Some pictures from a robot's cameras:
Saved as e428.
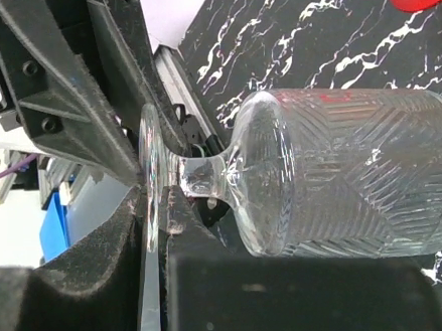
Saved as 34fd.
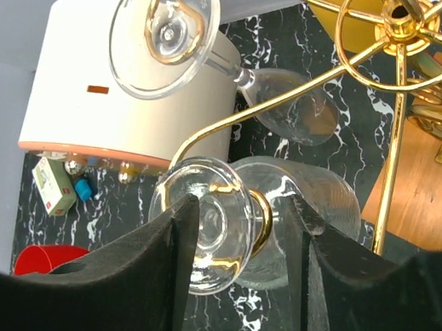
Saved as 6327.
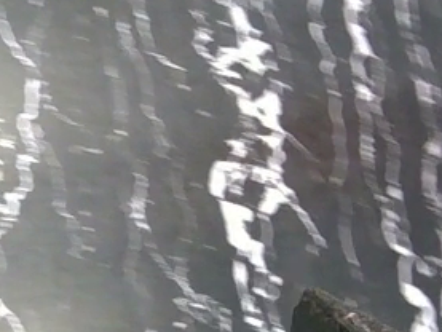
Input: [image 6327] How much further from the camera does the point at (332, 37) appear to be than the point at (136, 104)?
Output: 10.6 cm
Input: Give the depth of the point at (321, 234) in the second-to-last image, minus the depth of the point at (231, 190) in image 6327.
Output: -28.6 cm
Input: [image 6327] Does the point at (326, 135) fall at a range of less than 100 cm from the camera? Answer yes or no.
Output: yes
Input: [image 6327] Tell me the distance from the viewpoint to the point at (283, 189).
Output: 40.7 cm
